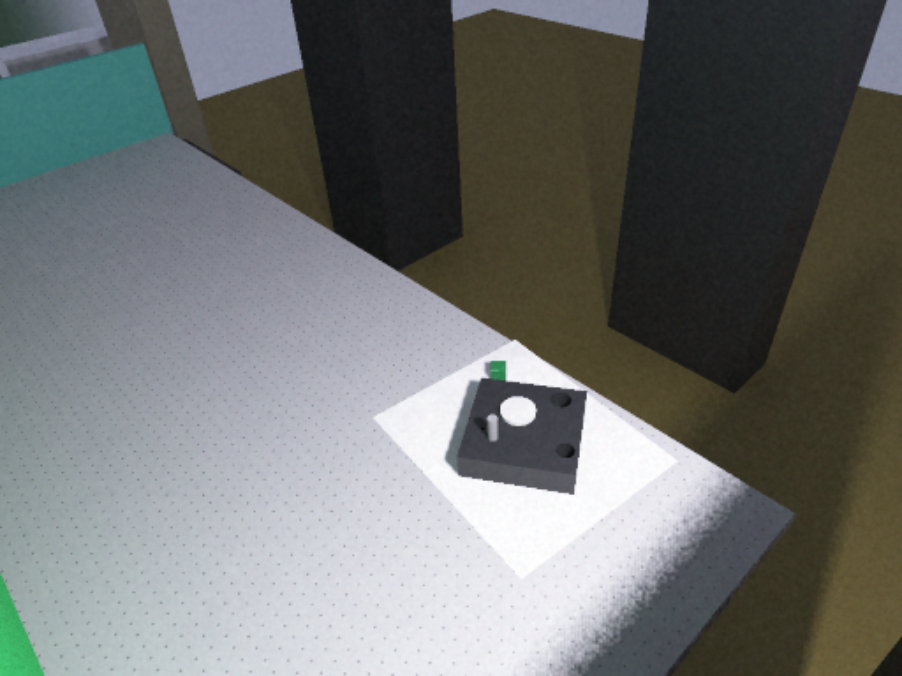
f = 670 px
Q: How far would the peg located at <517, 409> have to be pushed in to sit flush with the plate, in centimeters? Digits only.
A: 0.7
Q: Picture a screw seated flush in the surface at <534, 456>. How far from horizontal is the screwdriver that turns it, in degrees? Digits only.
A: 90
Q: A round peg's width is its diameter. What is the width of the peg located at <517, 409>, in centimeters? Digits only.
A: 5.4
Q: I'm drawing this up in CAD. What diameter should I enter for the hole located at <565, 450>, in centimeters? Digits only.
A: 2.7
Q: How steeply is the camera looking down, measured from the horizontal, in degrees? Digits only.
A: 40
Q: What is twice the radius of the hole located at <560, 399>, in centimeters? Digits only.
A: 3.2
